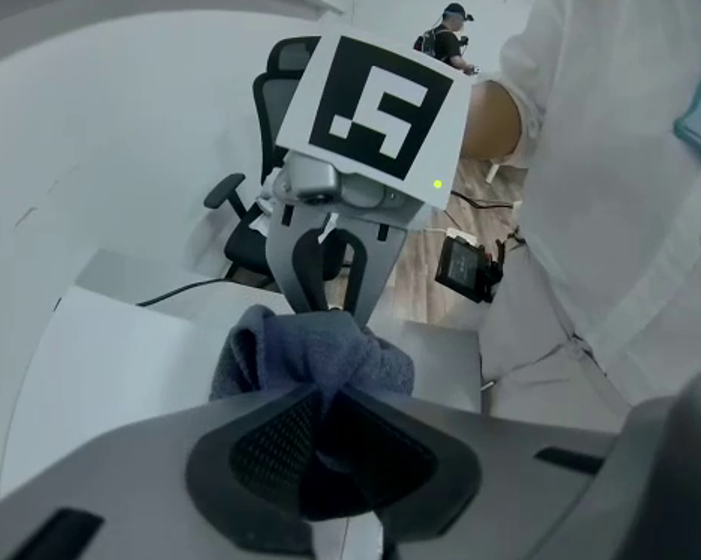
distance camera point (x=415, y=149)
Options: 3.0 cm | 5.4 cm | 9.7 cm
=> 9.7 cm
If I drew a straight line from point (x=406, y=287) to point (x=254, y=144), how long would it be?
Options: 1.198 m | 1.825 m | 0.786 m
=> 1.198 m
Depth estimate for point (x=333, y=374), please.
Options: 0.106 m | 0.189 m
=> 0.106 m
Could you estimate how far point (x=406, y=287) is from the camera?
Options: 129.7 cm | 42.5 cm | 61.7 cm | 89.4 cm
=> 129.7 cm
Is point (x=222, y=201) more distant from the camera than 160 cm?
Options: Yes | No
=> No
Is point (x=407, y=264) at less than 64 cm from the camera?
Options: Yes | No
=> No
